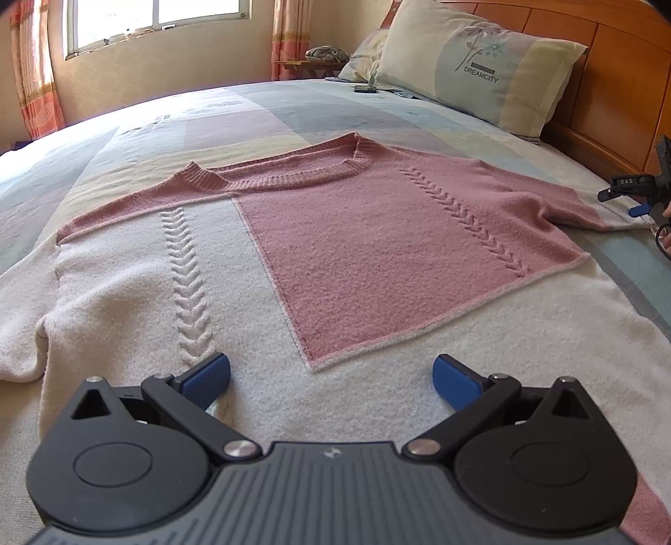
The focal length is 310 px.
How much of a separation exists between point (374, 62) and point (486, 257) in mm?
1315

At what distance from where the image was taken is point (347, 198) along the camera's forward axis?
11.07 inches

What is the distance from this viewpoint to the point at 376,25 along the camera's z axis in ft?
4.829

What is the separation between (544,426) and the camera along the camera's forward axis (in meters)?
0.061

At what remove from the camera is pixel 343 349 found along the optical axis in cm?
15.8

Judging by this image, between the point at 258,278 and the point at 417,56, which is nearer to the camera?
the point at 258,278

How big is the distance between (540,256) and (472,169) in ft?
0.593

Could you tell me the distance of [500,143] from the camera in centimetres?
53.9

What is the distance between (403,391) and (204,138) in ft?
1.530

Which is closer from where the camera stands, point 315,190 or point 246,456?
point 246,456

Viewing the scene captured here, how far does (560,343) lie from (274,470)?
194 millimetres

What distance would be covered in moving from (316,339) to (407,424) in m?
0.064

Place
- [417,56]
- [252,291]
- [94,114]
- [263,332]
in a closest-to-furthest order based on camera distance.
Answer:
[263,332] → [252,291] → [417,56] → [94,114]

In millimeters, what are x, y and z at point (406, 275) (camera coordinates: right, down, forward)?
(50, -5, 205)

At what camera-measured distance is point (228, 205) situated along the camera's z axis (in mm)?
268

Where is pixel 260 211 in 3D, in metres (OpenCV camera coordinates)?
(-0.061, -0.062, 0.258)

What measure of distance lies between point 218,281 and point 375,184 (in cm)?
19.1

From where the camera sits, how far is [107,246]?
208 millimetres

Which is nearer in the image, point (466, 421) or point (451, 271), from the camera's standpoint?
point (466, 421)

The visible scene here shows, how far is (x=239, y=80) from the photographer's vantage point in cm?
189.5

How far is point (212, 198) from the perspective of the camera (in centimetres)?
27.5

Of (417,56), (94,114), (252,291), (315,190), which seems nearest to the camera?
(252,291)

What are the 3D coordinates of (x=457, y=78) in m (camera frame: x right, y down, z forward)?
(0.352, -0.576, 0.692)
